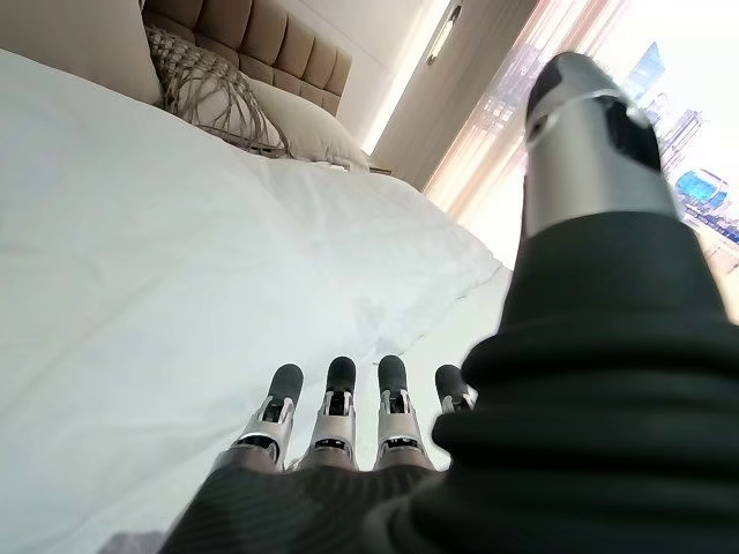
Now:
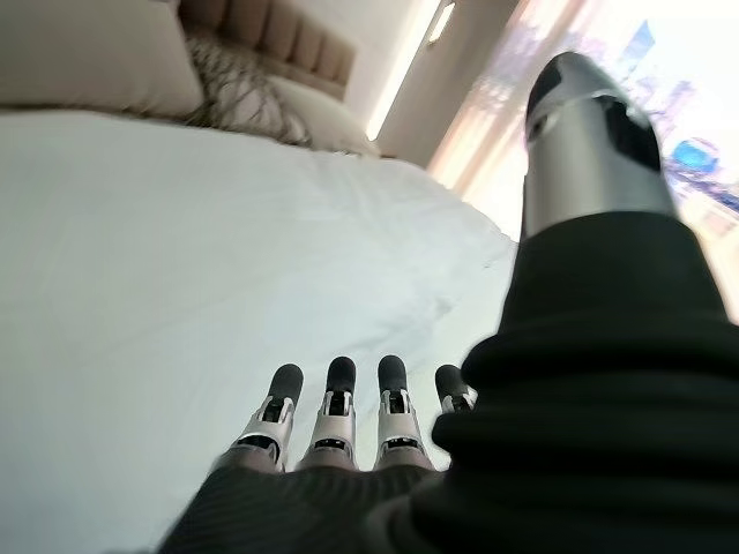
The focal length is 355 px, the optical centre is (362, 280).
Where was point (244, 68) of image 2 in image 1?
[214, 66]
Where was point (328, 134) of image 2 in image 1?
[311, 142]
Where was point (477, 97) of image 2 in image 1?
[479, 116]
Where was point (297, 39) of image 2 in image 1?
[284, 43]
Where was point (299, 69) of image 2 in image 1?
[286, 75]
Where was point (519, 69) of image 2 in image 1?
[522, 91]
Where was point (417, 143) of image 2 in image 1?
[416, 161]
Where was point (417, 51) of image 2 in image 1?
[417, 66]
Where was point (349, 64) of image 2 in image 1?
[343, 74]
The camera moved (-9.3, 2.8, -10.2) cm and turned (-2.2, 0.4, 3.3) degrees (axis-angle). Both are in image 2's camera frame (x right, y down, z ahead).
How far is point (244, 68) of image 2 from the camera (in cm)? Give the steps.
Same point in image 1: (214, 66)
Lens distortion: small
Corrected for the turn = (214, 66) rotated by (2.2, -0.4, -3.3) degrees = (195, 56)
Disparity in x = 195 - 244 = -49 px
Pixels from centre = 195 - 362 = -167 px
Depth = (focal length * move right - pixels from centre * move ahead) / disparity = (355 * (-9.3) - (-167) * (-10.2)) / (-49) = (-3301.5 - 1703.4) / (-49) = -5004.9 / (-49) = 102.1 cm
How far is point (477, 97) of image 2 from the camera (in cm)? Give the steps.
Same point in image 1: (479, 116)
Lens distortion: small
Corrected for the turn = (479, 116) rotated by (2.2, -0.4, -3.3) degrees = (468, 93)
Disparity in x = 468 - 477 = -9 px, too small to triangulate
Estimated depth: about 241.2 cm
